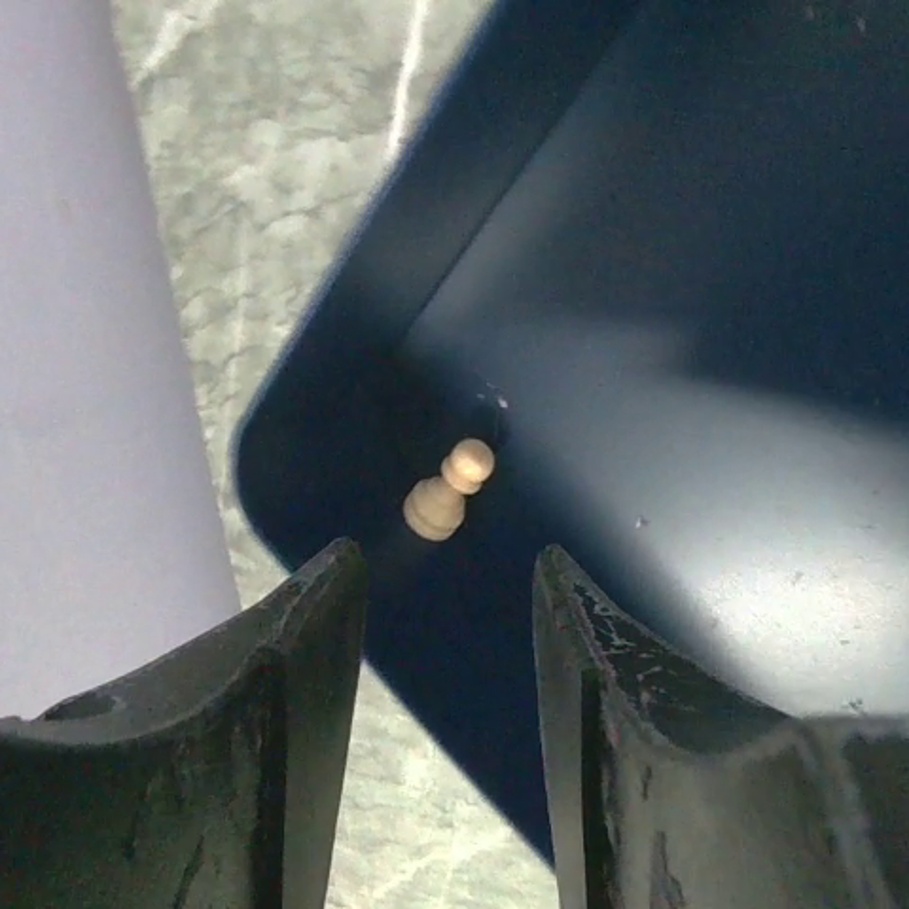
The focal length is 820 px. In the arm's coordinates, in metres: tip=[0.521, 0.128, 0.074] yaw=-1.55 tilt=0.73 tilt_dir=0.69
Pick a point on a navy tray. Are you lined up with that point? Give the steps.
Navy tray: pixel (822, 264)
Going straight down, the gripper lands at: (577, 463)
Gap right in the image: about 0.050 m
Gap up in the image: about 0.050 m
Image right, in the arm's axes = (cos(yaw), sin(yaw)) = (cos(-1.55), sin(-1.55)) = (0.021, -1.000)
Image up, in the arm's axes = (-sin(yaw), cos(yaw)) = (1.000, 0.021)
Move = gap right * image right + gap up * image up = 0.050 * (0.021, -1.000) + 0.050 * (1.000, 0.021) = (0.051, -0.049) m
New position = tip + move = (0.521, 0.128) + (0.051, -0.049) = (0.572, 0.079) m
Distance to move = sqrt(0.051^2 + (-0.049)^2) = 0.071 m
Lined up (within 0.02 m)? 0.071 >= 0.02, so no
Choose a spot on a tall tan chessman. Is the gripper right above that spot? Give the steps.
Tall tan chessman: pixel (432, 510)
Going straight down, the gripper lands at: (577, 463)
Gap right in the image: about -0.032 m
Gap up in the image: about -0.013 m
Image right, in the arm's axes = (cos(yaw), sin(yaw)) = (cos(-1.55), sin(-1.55)) = (0.021, -1.000)
Image up, in the arm's axes = (-sin(yaw), cos(yaw)) = (1.000, 0.021)
Move = gap right * image right + gap up * image up = -0.032 * (0.021, -1.000) + (-0.013) * (1.000, 0.021) = (-0.014, 0.032) m
New position = tip + move = (0.521, 0.128) + (-0.014, 0.032) = (0.507, 0.160) m
Distance to move = sqrt((-0.014)^2 + 0.032^2) = 0.035 m
Lined up (within 0.02 m)? 0.035 >= 0.02, so no
